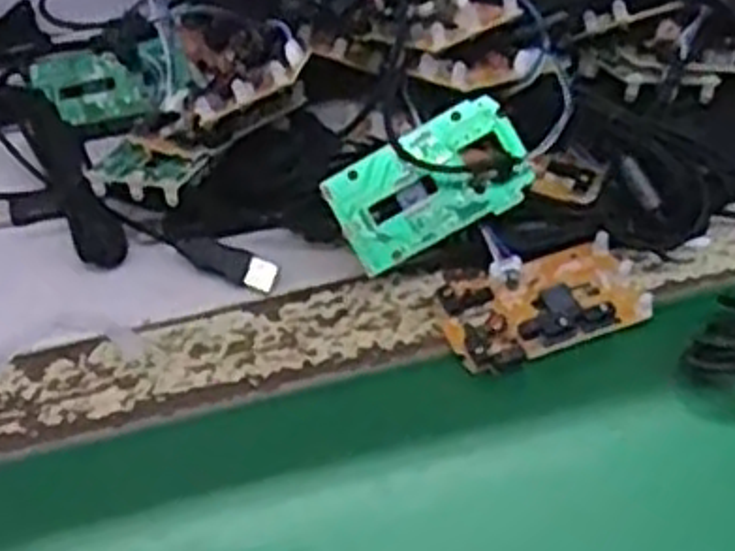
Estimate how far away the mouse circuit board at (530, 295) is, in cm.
44.6
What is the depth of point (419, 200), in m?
0.443
